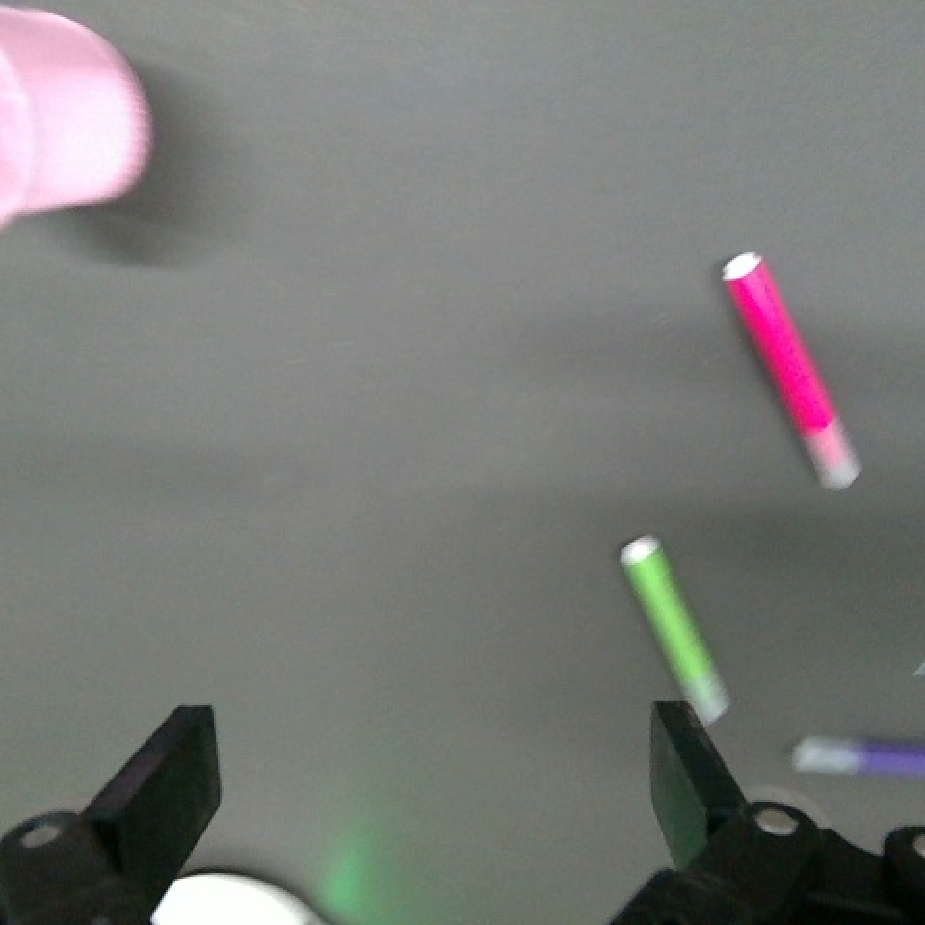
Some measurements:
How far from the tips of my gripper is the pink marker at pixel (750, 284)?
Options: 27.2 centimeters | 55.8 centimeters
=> 27.2 centimeters
